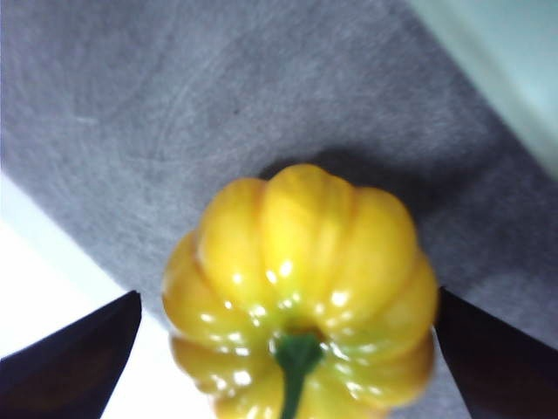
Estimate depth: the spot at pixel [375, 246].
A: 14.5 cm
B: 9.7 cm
B
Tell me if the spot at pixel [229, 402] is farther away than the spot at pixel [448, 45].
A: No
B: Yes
A
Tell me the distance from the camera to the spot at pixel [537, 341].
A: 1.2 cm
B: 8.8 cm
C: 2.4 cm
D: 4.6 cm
B
